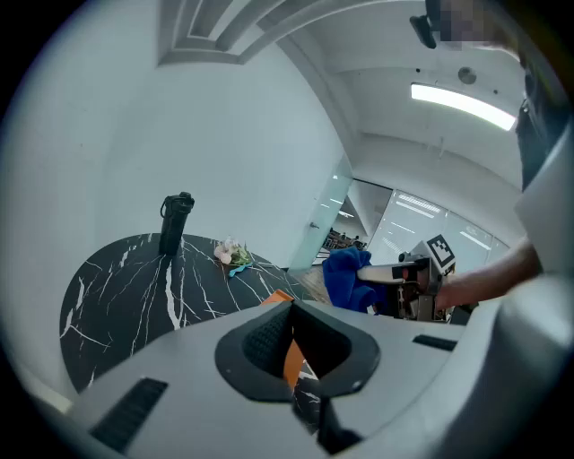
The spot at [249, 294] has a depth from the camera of 421 millimetres.
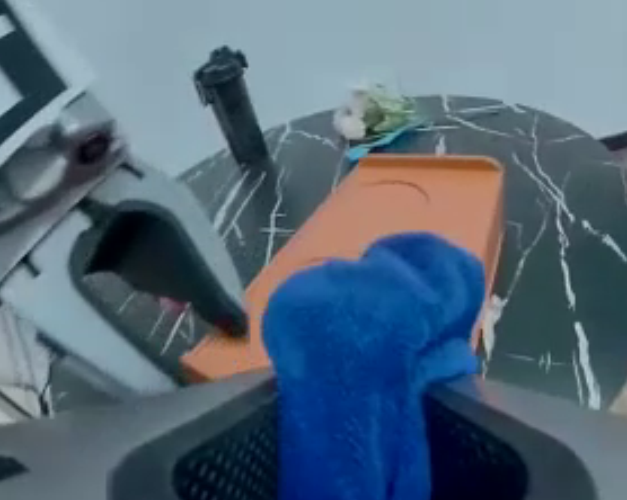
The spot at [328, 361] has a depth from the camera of 88 millimetres.
